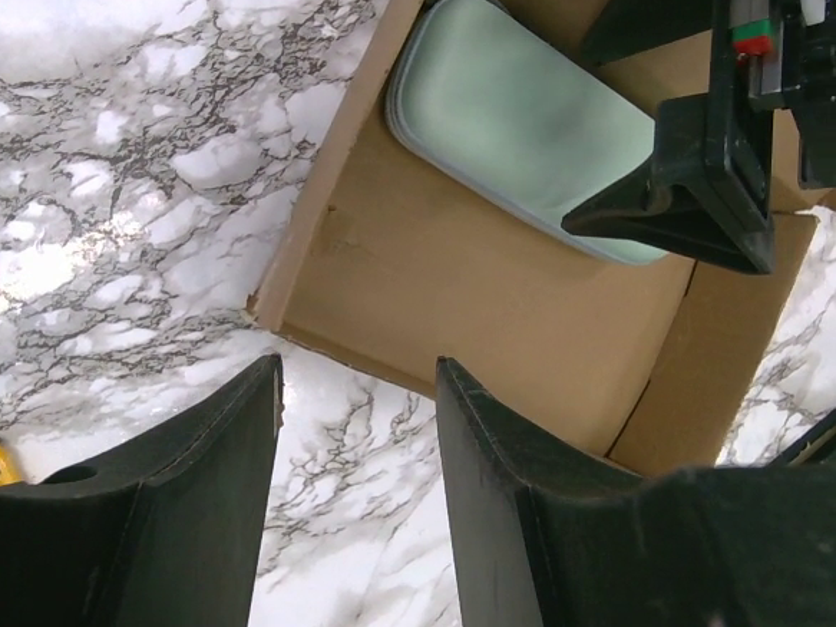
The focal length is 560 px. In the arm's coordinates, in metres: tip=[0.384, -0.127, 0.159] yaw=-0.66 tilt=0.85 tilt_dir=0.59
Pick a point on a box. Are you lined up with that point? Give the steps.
Box: at (397, 270)
Where the gripper would land if it went straight down: (274, 313)
Gap right in the image ≈ 0.067 m
Gap up in the image ≈ 0.020 m
Image right, in the arm's axes = (cos(yaw), sin(yaw)) = (cos(-0.66), sin(-0.66)) = (0.790, -0.613)
Image up, in the arm's axes = (-sin(yaw), cos(yaw)) = (0.613, 0.790)
Move = gap right × image right + gap up × image up = 0.067 × (0.790, -0.613) + 0.020 × (0.613, 0.790) = (0.065, -0.025) m
Target = tip + move = (0.384, -0.127) + (0.065, -0.025) = (0.449, -0.152) m
Distance to move = √(0.065² + (-0.025)²) = 0.070 m
Lined up (within 0.02 m)? 0.070 ≥ 0.02, so no
